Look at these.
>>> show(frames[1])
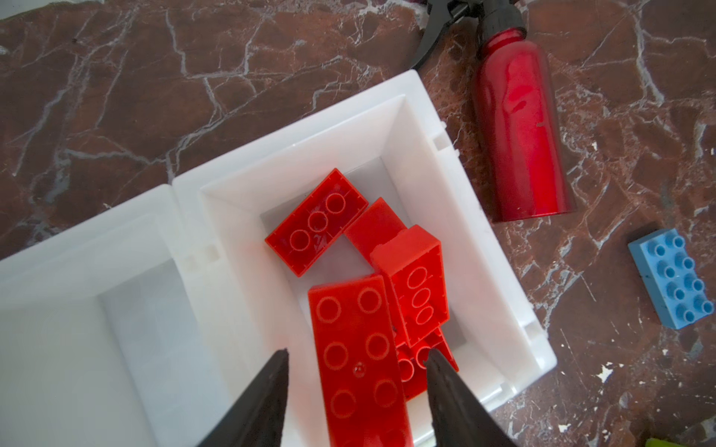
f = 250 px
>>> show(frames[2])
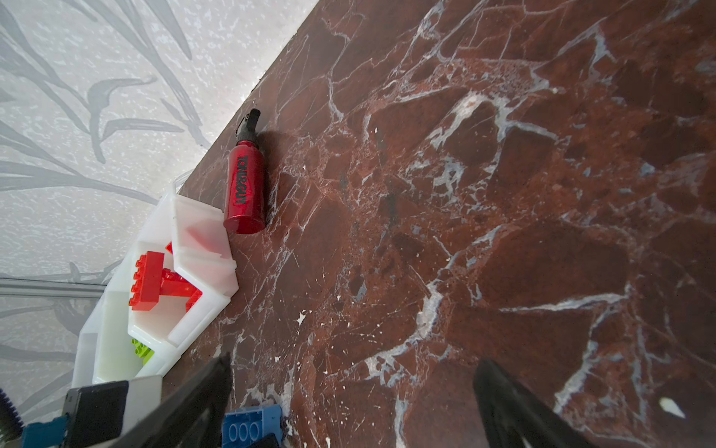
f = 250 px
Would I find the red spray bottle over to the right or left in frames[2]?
left
